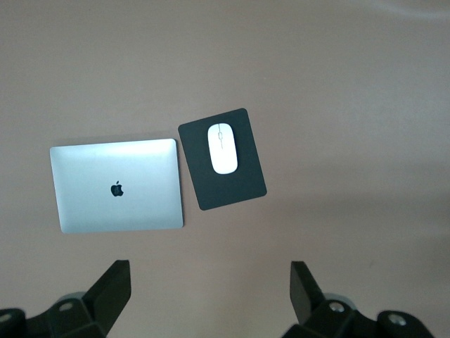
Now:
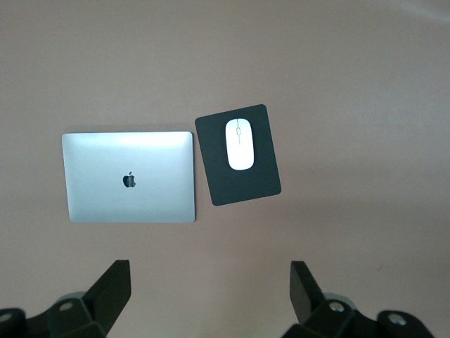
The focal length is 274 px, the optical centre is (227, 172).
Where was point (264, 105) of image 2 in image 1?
[244, 109]
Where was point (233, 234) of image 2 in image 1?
[222, 238]
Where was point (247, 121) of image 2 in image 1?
[228, 125]
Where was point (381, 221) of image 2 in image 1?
[368, 217]
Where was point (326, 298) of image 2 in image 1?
on the gripper
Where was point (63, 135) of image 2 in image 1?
[51, 148]
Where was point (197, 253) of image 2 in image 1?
[188, 258]
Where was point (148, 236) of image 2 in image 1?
[139, 244]
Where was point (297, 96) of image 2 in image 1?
[276, 99]
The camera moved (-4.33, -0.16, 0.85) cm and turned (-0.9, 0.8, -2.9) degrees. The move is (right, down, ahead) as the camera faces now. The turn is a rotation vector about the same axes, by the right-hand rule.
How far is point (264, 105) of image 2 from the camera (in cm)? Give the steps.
Same point in image 1: (244, 109)
Lens distortion: small
With the camera's turn undone = (244, 109) rotated by (0.9, -0.8, 2.9) degrees = (244, 105)
Disparity in x = 244 - 264 = -20 px
Pixels from centre = 244 - 227 = 17 px
Depth = (focal length * move right - pixels from centre * move ahead) / disparity = (274 * (-4.33) - 17 * 0.85) / (-20) = (-1186.42 - 14.45) / (-20) = -1200.87 / (-20) = 60.0 cm
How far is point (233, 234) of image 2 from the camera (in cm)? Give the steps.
Same point in image 1: (222, 238)
Lens distortion: small
With the camera's turn undone = (222, 238) rotated by (0.9, -0.8, 2.9) degrees = (215, 233)
Disparity in x = 215 - 233 = -18 px
Pixels from centre = 215 - 227 = -12 px
Depth = (focal length * move right - pixels from centre * move ahead) / disparity = (274 * (-4.33) - (-12) * 0.85) / (-18) = (-1186.42 - (-10.2)) / (-18) = -1176.22 / (-18) = 65.3 cm
